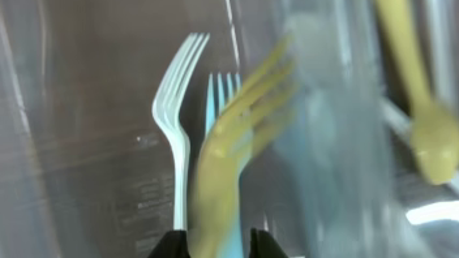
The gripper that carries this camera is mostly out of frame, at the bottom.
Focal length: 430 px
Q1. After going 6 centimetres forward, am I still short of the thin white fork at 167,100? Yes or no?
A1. yes

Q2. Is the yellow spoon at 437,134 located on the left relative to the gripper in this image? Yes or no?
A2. no

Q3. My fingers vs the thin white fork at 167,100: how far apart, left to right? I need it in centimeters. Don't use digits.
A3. three centimetres to the left

